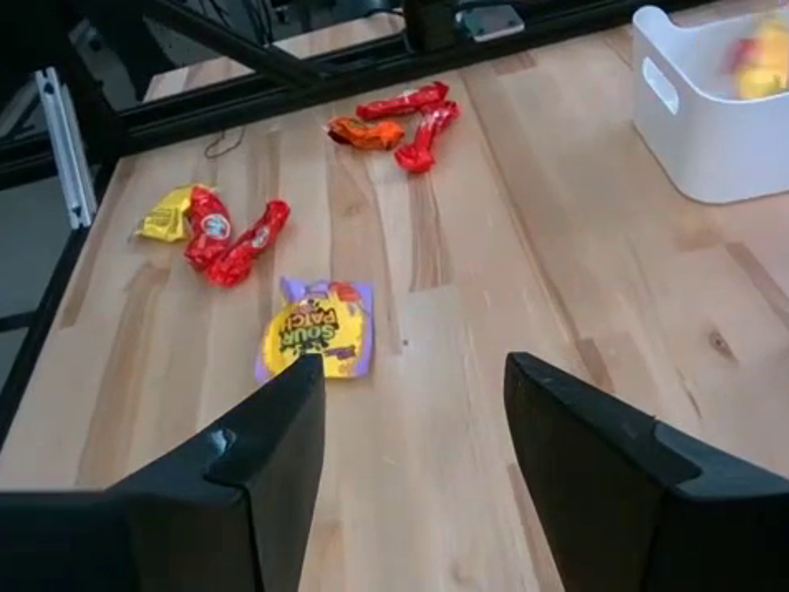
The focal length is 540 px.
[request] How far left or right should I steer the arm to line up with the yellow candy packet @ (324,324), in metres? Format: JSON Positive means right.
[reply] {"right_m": -0.045}
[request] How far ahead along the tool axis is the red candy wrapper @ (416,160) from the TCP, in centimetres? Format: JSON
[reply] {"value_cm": 35.5}
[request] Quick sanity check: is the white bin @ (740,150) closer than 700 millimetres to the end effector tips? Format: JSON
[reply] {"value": true}
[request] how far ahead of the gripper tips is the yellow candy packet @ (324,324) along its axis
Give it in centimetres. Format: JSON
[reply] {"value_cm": 21.9}
